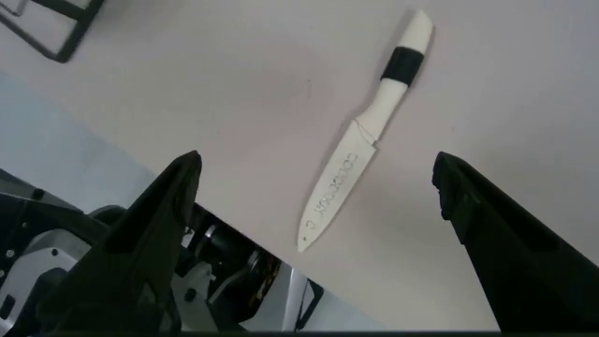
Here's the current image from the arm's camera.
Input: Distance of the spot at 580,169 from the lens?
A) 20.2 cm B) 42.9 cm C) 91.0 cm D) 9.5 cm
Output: A
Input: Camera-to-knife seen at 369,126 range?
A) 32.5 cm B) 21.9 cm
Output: B
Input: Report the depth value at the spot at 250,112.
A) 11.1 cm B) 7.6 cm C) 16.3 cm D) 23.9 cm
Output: D
